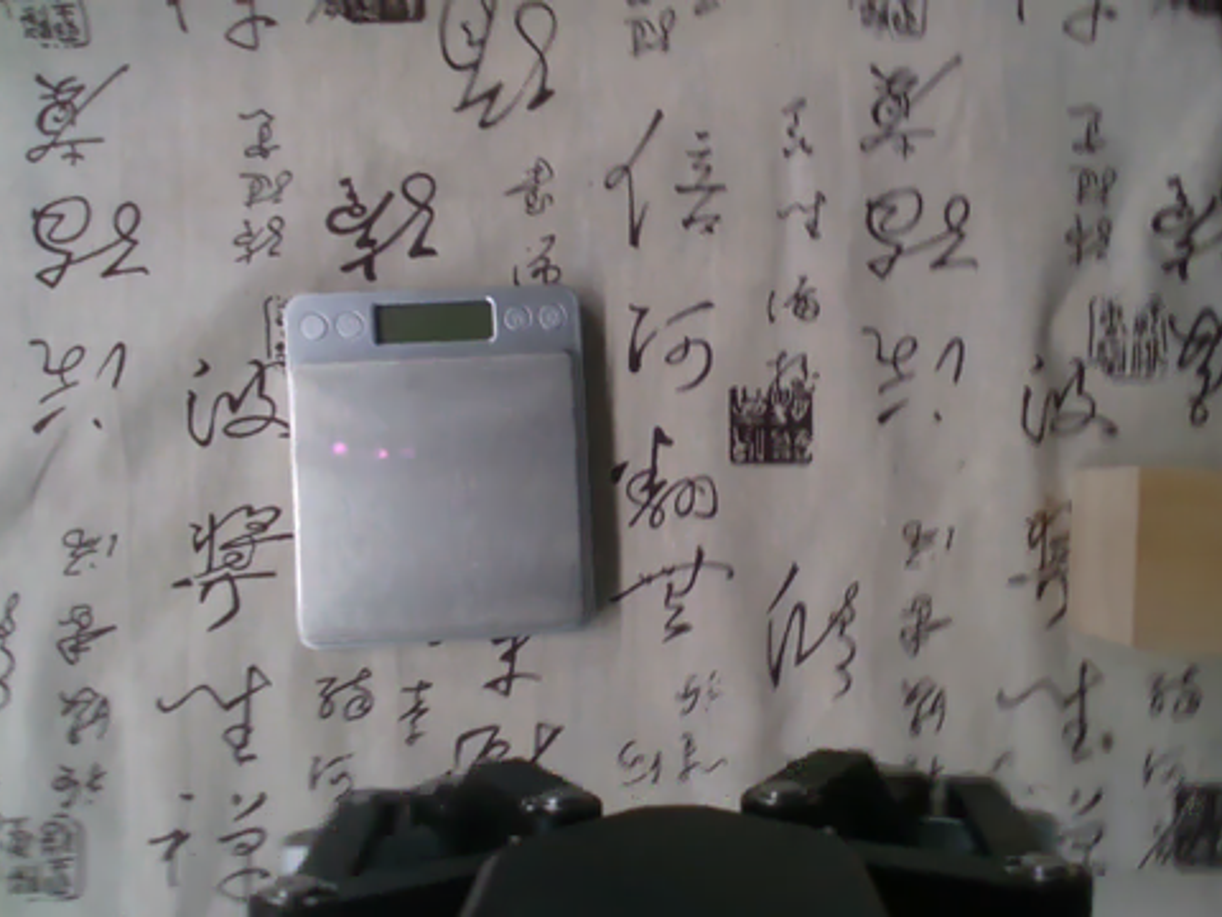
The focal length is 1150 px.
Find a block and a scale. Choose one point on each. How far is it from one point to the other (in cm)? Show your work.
Block: at (1195, 561), depth ≈ 36.9 cm
Scale: at (436, 472), depth ≈ 40.4 cm
Difference in the image plane ≈ 25.2 cm
Depth difference = 40.4 - 36.9 = 3.5 cm
Distance = sqrt(difference in the image plane^2 + depth difference^2) = sqrt(25.2^2 + 3.5^2) = 25.4 cm
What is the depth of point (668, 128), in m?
0.42
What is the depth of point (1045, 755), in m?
0.42
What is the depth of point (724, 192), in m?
0.42
